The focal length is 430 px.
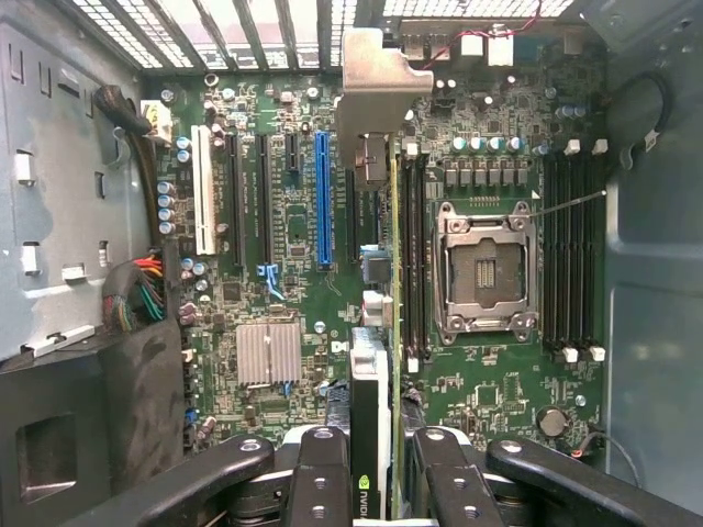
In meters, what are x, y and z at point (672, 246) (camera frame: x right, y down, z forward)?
(0.195, -0.013, 0.259)

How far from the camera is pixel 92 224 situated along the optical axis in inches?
9.16

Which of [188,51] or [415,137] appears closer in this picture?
[188,51]

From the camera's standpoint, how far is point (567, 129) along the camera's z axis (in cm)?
31.1

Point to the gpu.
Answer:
(372, 384)

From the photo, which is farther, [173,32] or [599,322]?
[599,322]

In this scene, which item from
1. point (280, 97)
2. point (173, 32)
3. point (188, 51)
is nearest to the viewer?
point (173, 32)

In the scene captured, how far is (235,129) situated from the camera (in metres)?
0.301

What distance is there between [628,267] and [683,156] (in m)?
0.080

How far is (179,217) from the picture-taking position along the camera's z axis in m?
0.301

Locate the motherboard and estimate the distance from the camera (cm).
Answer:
(495, 391), 32.2 cm

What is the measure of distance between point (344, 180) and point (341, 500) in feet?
0.818

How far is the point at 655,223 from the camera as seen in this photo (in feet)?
0.897

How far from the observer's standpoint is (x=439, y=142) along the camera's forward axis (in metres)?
0.307

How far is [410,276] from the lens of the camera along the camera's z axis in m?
0.309

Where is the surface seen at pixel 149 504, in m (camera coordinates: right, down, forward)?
(-0.036, 0.042, 0.077)

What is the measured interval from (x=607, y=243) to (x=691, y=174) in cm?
8.0

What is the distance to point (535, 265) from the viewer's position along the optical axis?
1.036 feet

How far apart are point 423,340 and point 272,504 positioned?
0.229 m
